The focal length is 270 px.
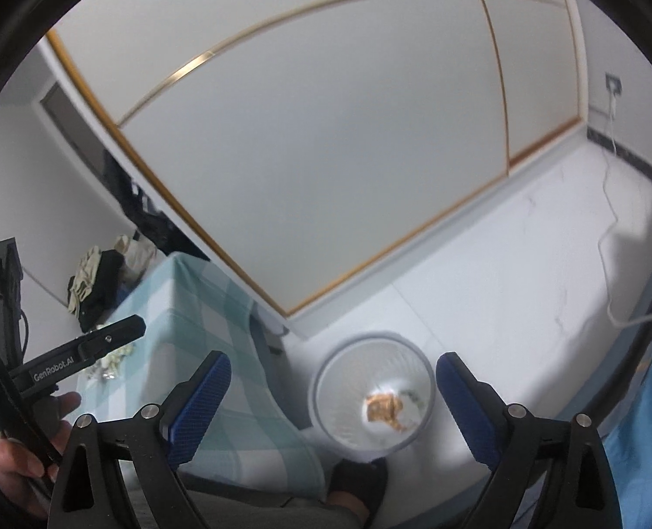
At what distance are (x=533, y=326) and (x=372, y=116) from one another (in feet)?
1.893

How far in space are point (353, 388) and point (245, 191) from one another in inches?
16.81

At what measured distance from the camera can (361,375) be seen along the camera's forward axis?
19.58 inches

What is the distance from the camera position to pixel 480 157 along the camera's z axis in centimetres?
56.5

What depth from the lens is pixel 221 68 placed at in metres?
0.286

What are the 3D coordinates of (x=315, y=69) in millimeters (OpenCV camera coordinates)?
(-19, -304, 336)

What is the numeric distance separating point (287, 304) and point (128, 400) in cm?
41.5

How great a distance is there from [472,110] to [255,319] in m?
0.728

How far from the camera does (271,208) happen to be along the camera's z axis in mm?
463

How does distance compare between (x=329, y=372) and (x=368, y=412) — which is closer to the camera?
(x=329, y=372)

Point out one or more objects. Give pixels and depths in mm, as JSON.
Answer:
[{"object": "round white trash bin", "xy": [328, 395], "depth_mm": 416}, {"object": "orange wrapper", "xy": [385, 408], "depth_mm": 513}]

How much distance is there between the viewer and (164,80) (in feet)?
0.853

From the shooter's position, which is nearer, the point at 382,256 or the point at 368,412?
the point at 368,412

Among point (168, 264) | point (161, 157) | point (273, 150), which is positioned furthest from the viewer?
point (168, 264)

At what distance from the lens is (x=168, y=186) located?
1.185 feet

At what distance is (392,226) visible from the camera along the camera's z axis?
0.603m

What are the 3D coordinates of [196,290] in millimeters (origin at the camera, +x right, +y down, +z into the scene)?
(-242, 46, 459)

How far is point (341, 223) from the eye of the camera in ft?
1.782
